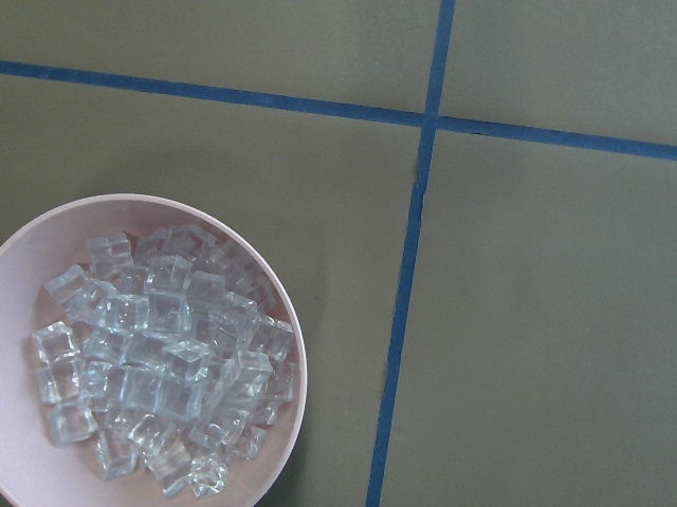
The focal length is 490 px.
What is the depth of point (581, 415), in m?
0.35
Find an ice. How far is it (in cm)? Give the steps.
Pixel: (71, 423)
Endpoints: (67, 404), (76, 440)
Span in pixels = √((76 − 67)² + (440 − 404)²) = 37 px
Actual span ≈ 2.5 cm
Depth = focal length × actual span / span in pixels = 490 × 2.5 / 37 = 33.1 cm
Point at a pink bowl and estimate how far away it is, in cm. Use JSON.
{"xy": [43, 474], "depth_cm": 30.7}
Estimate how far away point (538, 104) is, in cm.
35.1
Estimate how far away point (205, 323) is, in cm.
30.8
